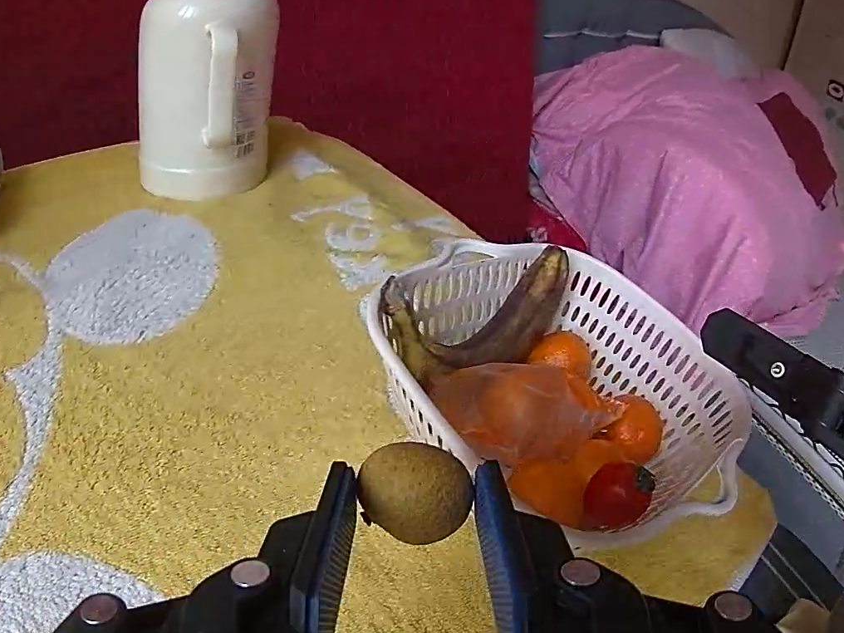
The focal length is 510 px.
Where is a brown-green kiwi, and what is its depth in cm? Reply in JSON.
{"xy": [416, 493], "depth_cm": 11.7}
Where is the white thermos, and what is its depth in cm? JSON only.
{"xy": [208, 64], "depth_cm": 32.8}
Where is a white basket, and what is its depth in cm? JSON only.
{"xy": [661, 346], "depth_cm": 26.7}
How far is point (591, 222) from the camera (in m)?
1.216
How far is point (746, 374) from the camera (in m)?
0.152
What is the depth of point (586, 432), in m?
0.232
